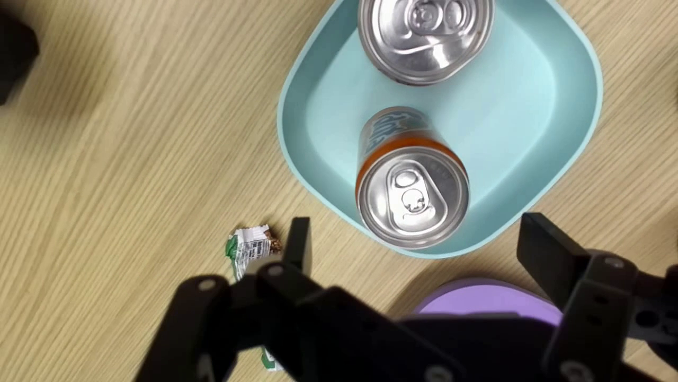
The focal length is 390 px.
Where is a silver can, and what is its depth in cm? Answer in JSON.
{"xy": [425, 36], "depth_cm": 16.3}
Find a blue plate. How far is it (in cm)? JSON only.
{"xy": [514, 110], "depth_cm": 28.2}
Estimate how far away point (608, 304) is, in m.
0.093
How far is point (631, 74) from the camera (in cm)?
27.4
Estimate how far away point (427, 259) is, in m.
0.329
